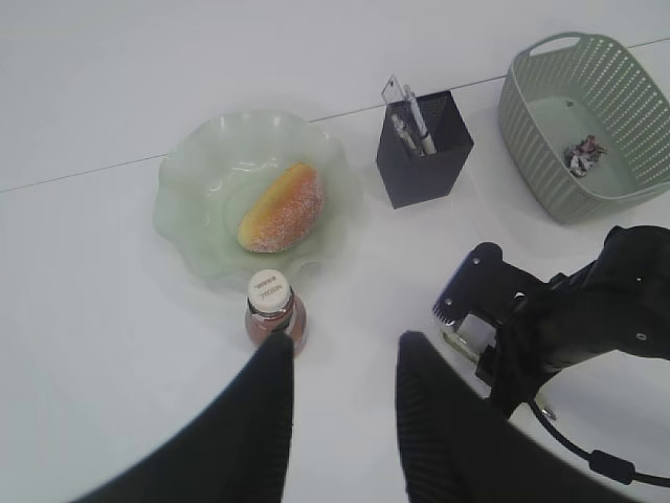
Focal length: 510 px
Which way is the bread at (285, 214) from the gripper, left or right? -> left
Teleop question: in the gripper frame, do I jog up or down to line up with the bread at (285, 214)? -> down
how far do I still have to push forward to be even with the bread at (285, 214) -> 16.0 inches
